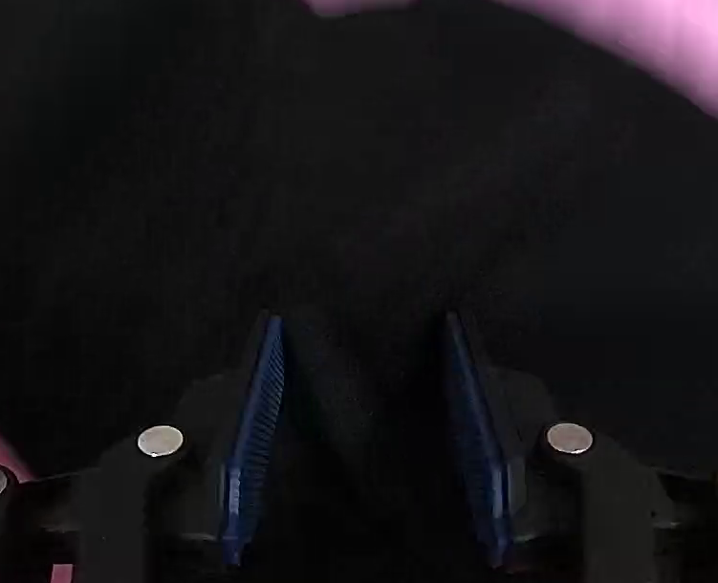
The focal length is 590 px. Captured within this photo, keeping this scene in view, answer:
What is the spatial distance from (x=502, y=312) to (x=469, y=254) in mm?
18

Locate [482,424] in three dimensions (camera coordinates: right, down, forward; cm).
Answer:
(1.8, 2.1, 8.7)

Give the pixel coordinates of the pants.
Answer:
[360,152]

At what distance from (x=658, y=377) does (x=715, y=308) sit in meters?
0.027

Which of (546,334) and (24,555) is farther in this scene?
(546,334)

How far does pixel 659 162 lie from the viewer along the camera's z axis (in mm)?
156

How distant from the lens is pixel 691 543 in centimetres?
6.8

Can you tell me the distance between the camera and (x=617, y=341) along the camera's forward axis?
138 mm

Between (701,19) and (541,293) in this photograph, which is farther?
(701,19)

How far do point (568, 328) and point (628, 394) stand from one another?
0.075 ft

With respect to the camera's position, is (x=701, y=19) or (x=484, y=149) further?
(x=701, y=19)

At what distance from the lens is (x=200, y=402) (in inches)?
3.73

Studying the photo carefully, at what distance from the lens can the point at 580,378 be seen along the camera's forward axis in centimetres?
13.5

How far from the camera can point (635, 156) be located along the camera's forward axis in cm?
15.8

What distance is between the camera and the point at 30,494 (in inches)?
2.90

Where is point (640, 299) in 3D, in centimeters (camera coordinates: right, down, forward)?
(7.2, 0.4, 14.2)

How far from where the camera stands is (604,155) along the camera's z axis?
160 mm

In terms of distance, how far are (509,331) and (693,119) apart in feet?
0.306
